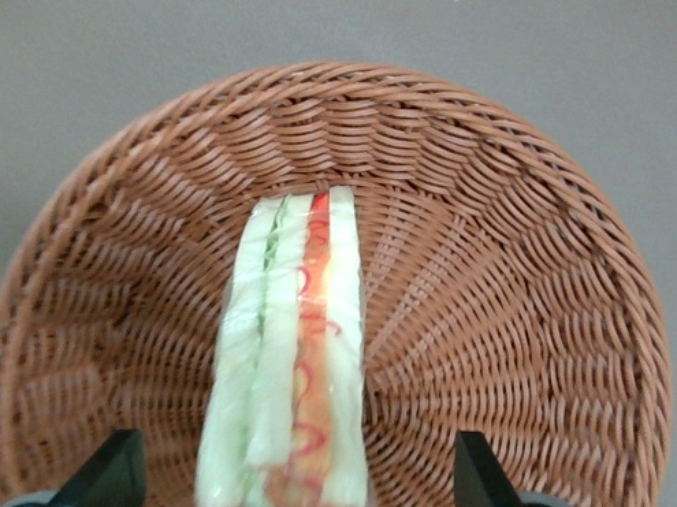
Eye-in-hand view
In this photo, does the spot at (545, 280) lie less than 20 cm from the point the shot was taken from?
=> No.
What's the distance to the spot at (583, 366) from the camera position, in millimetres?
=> Approximately 250 mm.
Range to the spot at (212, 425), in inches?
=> 6.2 in.
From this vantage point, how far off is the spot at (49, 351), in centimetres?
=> I'd estimate 22.8 cm.
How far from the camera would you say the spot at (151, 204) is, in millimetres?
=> 235 mm or so.
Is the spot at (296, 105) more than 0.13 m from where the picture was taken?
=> Yes.
